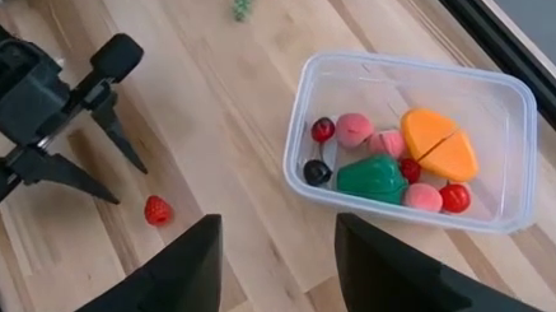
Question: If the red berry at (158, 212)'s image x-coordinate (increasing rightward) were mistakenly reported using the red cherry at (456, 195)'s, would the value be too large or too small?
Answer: Too large.

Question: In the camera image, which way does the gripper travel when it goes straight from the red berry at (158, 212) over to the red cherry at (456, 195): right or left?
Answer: Right.

